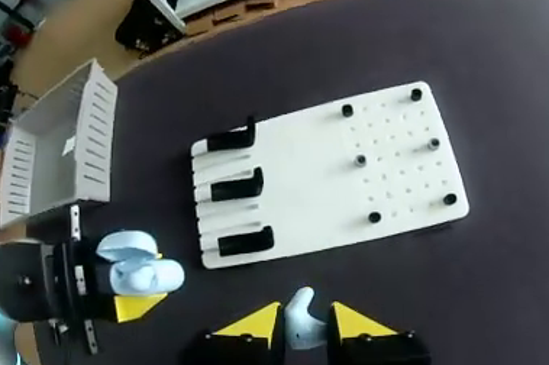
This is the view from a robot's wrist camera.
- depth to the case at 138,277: 15.9 cm.
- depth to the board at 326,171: 32.3 cm.
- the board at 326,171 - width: 16.0 cm.
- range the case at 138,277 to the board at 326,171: 21.6 cm.
